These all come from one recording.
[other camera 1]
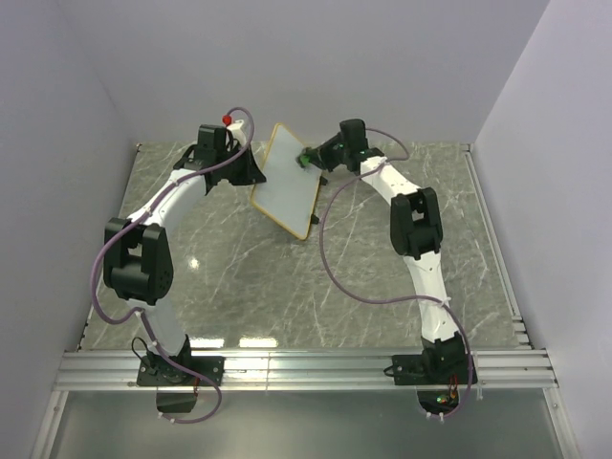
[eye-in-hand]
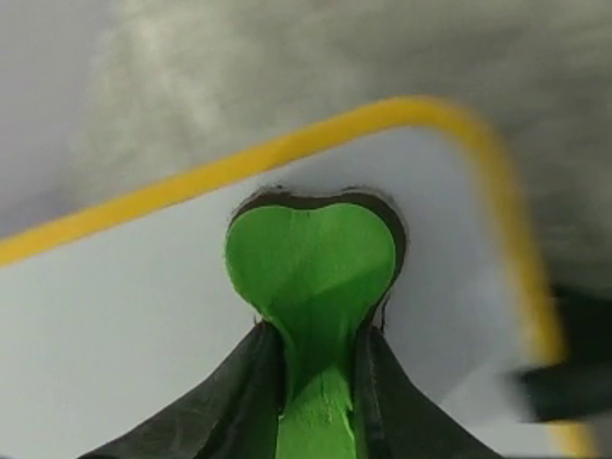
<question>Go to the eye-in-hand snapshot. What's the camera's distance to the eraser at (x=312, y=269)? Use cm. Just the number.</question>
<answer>12.7</answer>
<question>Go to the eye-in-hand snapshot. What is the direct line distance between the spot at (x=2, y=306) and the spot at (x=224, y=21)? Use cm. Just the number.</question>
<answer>14.2</answer>
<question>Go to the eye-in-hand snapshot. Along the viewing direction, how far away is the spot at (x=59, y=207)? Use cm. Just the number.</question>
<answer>74.5</answer>
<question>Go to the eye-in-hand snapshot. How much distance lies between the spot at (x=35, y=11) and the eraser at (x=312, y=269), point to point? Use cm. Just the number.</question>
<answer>26.5</answer>
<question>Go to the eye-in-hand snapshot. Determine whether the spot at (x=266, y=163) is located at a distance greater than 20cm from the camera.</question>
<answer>no</answer>
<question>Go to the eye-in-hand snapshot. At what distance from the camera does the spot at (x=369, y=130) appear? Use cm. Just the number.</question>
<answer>13.3</answer>
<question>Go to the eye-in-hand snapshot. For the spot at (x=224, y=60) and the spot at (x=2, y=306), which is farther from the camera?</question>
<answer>spot at (x=224, y=60)</answer>
